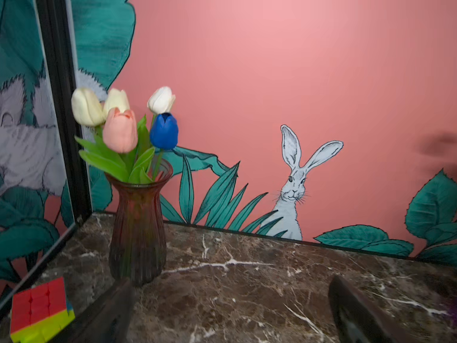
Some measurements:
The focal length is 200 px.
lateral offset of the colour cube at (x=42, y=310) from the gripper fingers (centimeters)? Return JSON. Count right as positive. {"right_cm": -24.7}
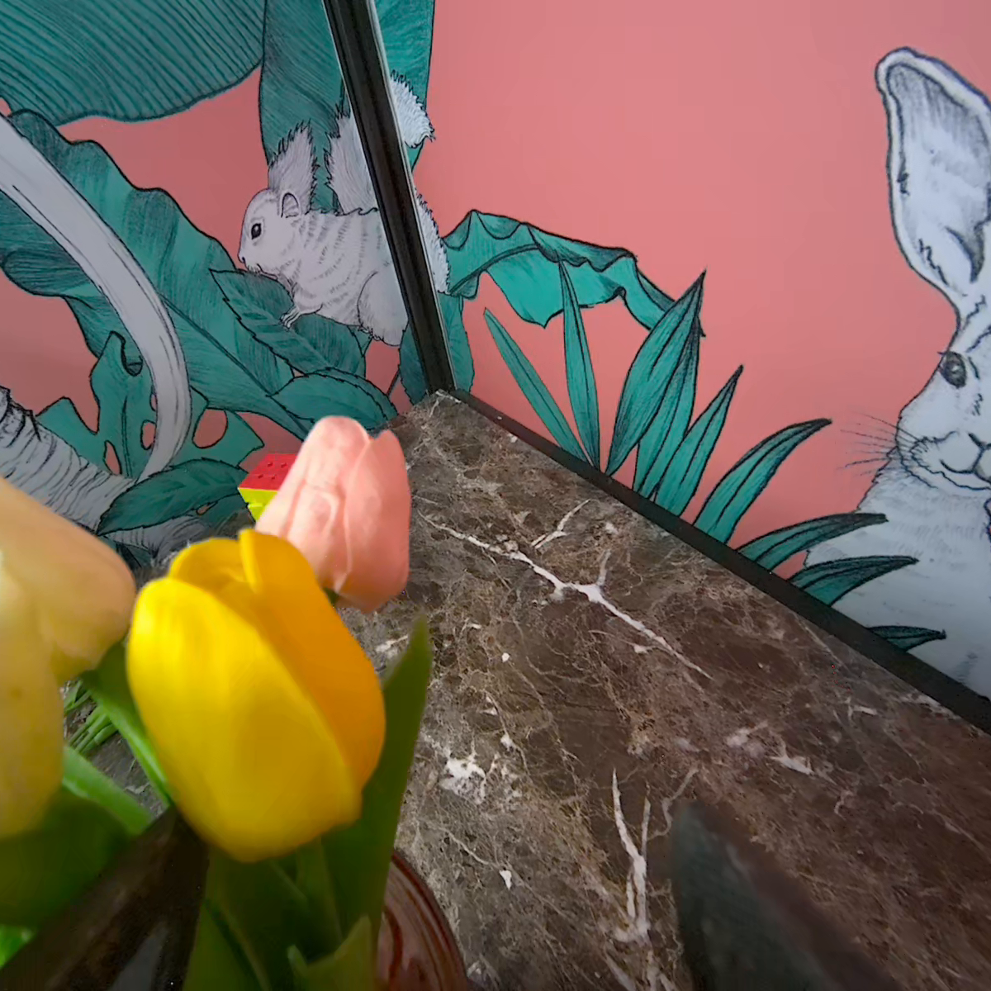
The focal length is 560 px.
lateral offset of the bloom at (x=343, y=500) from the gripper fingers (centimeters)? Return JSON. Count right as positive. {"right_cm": -2.0}
